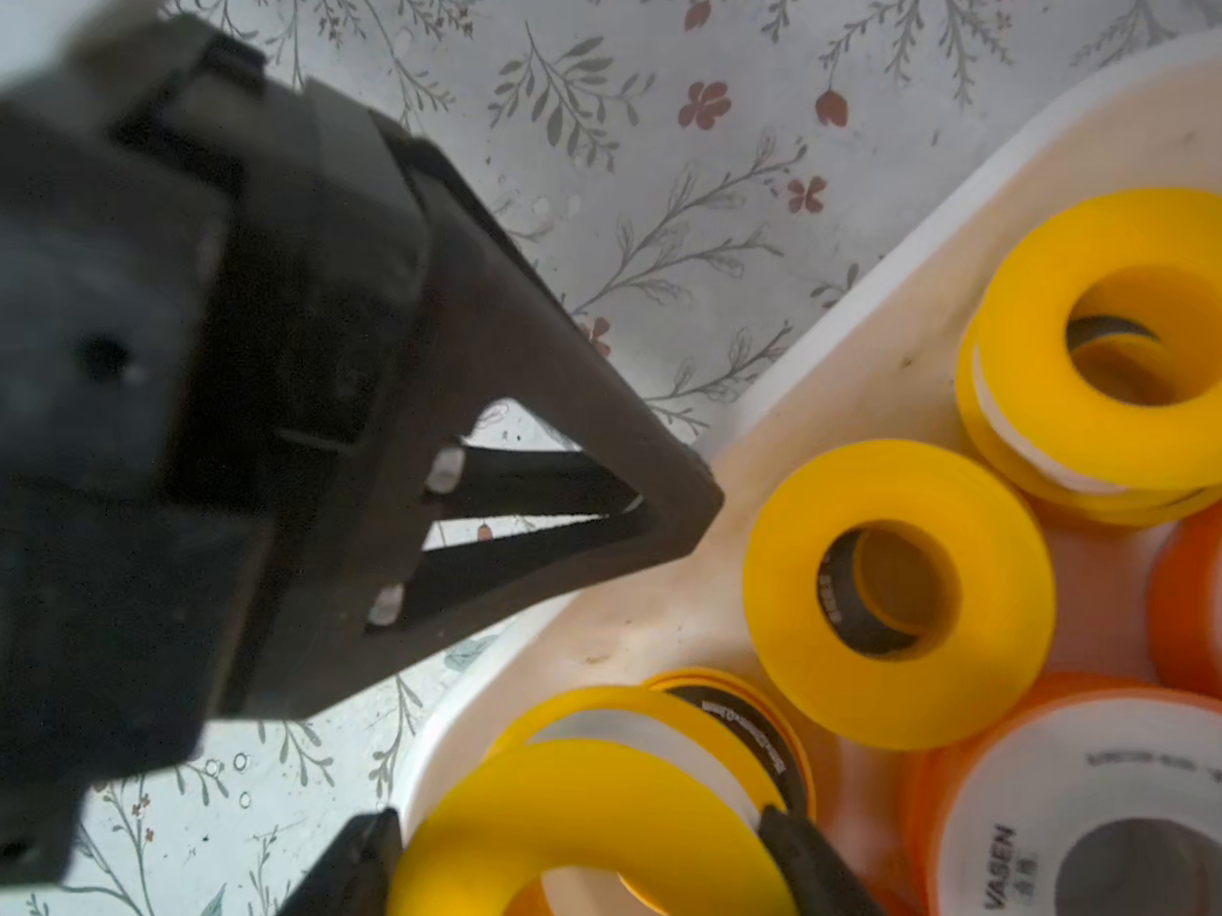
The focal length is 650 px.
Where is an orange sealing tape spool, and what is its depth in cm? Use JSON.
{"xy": [1192, 907], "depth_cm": 12.5}
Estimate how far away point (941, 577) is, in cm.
14.0
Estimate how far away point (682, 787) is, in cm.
8.5
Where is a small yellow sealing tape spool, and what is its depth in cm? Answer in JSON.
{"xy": [1179, 263], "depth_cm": 12.7}
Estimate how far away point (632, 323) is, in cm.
21.3
